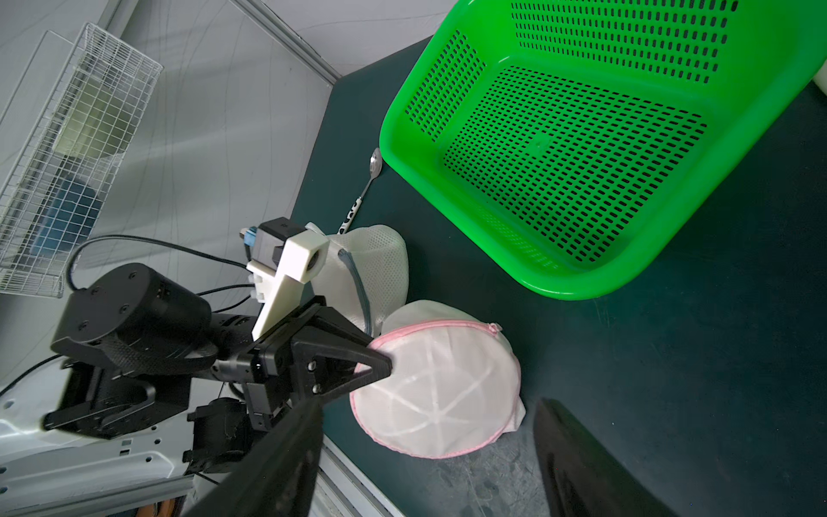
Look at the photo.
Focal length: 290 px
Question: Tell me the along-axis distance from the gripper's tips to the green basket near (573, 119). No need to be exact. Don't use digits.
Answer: Thirteen inches

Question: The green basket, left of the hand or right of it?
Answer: Right

